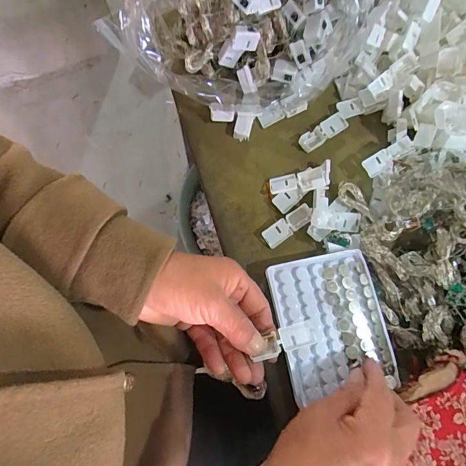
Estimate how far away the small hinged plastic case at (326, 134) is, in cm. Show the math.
Edge pixels: (300, 147), (344, 118)
Actual size: about 5.7 cm
Apparent size = sqrt((344 - 300)^2 + (147 - 118)^2) = 53 px
Focal length: about 370 px
Distance from the camera = focal length * actual size / apparent size = 370 * 5.7 / 53 = 39.8 cm
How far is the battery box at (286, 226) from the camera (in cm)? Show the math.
Edge pixels: (265, 242), (312, 209)
Actual size: about 5.8 cm
Apparent size = sqrt((312 - 265)^2 + (242 - 209)^2) = 57 px
Distance from the camera = focal length * actual size / apparent size = 370 * 5.8 / 57 = 37.6 cm
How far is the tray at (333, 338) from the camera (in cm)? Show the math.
Edge pixels: (290, 261), (322, 397)
Actual size: about 12.7 cm
Apparent size = sqrt((322 - 290)^2 + (397 - 261)^2) = 140 px
Distance from the camera = focal length * actual size / apparent size = 370 * 12.7 / 140 = 33.6 cm
